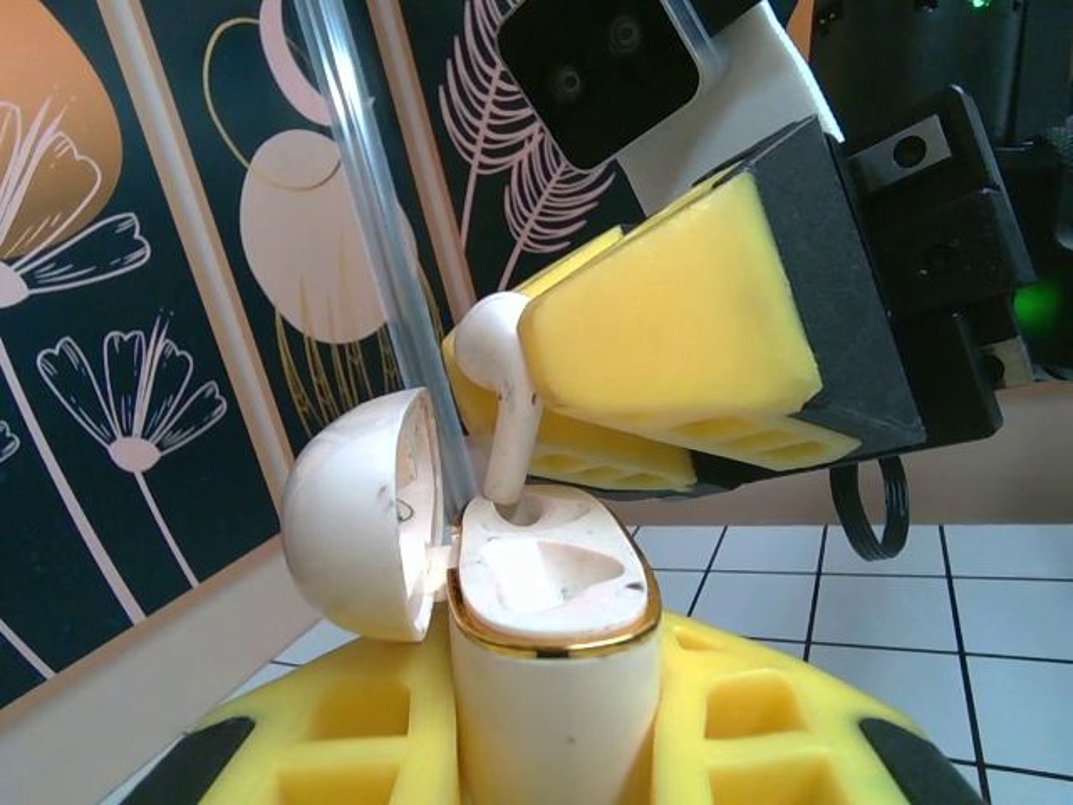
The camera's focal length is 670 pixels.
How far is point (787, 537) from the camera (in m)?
0.663
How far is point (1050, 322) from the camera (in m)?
0.201
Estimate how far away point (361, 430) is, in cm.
7.3
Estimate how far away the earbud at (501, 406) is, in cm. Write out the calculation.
Actual size ≈ 3.0 cm
Edges: (488, 297), (514, 505)
Apparent size = √((514 - 488)² + (505 - 297)²) = 210 px
Depth = focal length · actual size / apparent size = 670 · 3.0 / 210 = 9.6 cm
